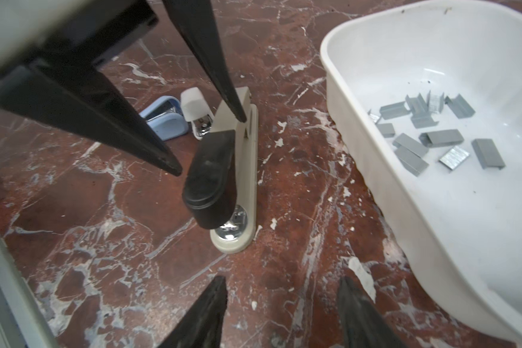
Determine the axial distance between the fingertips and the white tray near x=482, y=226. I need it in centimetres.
approximately 4.9 centimetres
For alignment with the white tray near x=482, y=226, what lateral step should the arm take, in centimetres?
14.8 centimetres to the right
